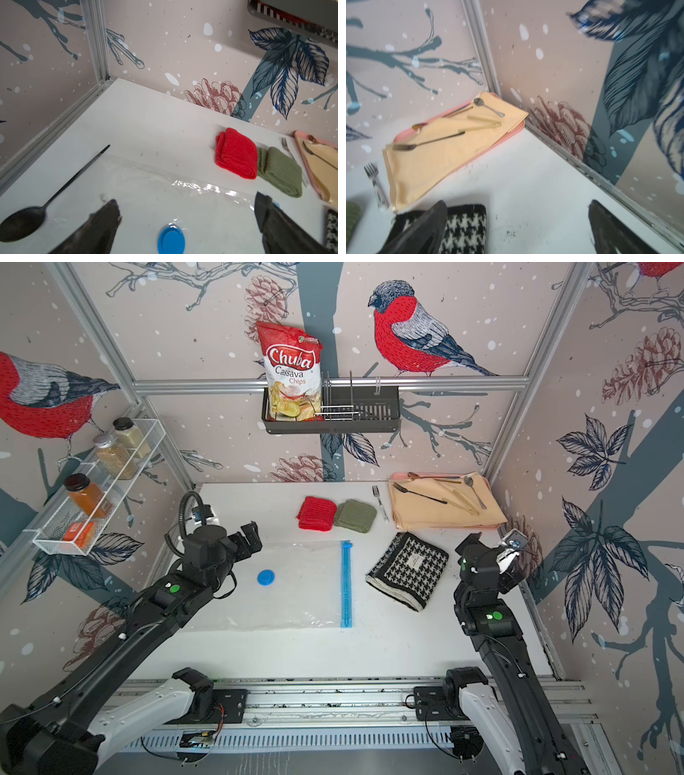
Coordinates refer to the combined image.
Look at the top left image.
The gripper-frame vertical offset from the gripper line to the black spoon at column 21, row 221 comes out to 6.1 inches down.
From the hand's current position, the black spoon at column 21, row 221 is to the left.
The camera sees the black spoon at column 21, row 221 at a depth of 9.3 inches.
